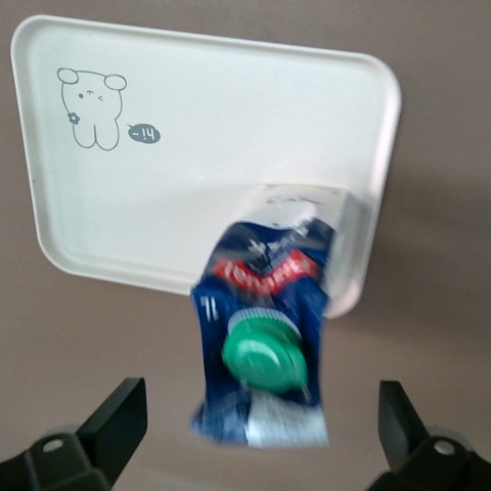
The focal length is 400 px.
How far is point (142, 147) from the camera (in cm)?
34.1
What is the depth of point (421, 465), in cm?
9.8
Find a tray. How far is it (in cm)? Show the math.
Position in the image: (154, 128)
Endpoints: (25, 146), (382, 189)
Apparent size = sqrt((382 - 25)^2 + (189 - 146)^2) = 360 px
Real size ≈ 31.6 cm
Depth = focal length * real size / apparent size = 400 * 31.6 / 360 = 35.1 cm
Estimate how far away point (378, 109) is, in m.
0.302
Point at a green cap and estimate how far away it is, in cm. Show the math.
Position in the image: (262, 353)
Endpoints: (264, 309), (264, 390)
Apparent size = 390 - 309 = 81 px
Real size ≈ 3.2 cm
Depth = focal length * real size / apparent size = 400 * 3.2 / 81 = 15.8 cm
